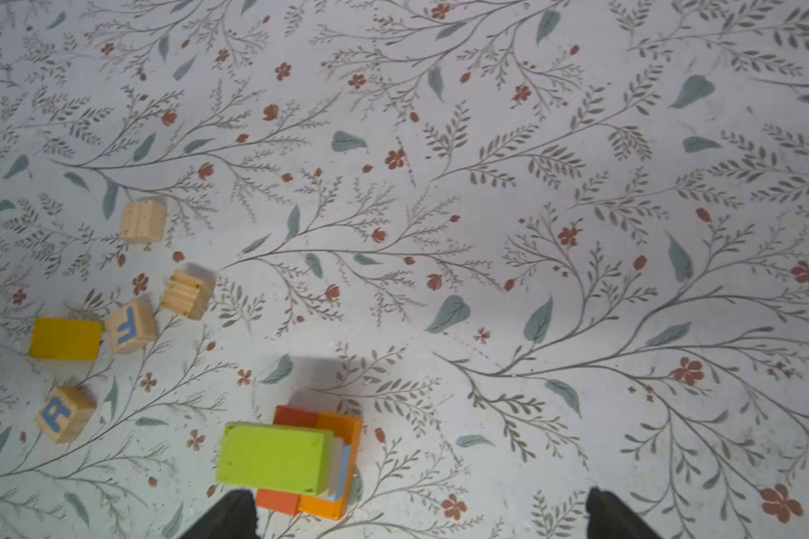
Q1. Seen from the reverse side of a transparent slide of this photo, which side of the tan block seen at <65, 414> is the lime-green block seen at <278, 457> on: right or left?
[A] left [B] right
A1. [A] left

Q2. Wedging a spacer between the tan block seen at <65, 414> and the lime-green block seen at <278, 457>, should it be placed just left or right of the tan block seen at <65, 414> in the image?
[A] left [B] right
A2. [B] right

